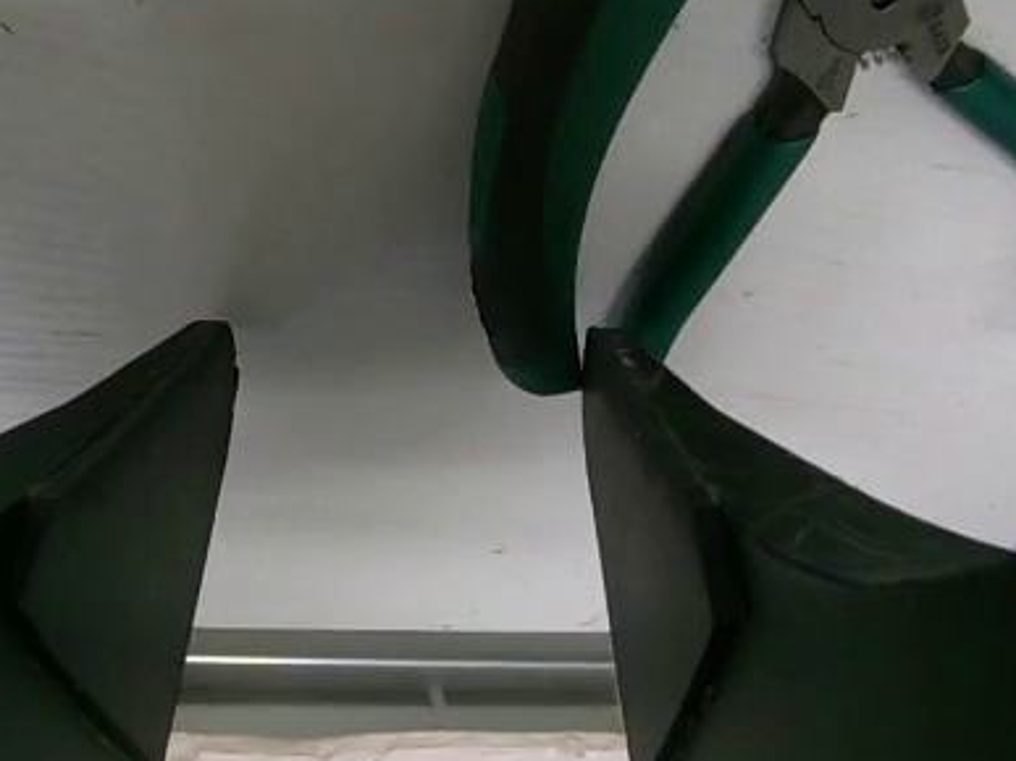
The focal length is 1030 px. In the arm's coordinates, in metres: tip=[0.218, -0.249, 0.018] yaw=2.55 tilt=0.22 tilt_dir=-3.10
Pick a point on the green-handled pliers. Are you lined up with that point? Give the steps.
Green-handled pliers: at (631, 40)
Spot straight below the gripper: (394, 308)
Error right in the picture ~ 0.027 m
Error up in the picture ~ 0.052 m
Picture right, in the arm's axes = (cos(yaw), sin(yaw)) = (cos(2.55), sin(2.55)) = (-0.830, 0.558)
Picture up, in the arm's axes = (-sin(yaw), cos(yaw)) = (-0.558, -0.830)
Move = error right * picture right + error up * picture up = 0.027 * (-0.830, 0.558) + 0.052 * (-0.558, -0.830) = (-0.051, -0.028) m
Target = tip + move = (0.218, -0.249) + (-0.051, -0.028) = (0.167, -0.277) m
Length of the move = sqrt((-0.051)**2 + (-0.028)**2) = 0.058 m
Lined up (within 0.02 m)? 0.058 >= 0.02, so no
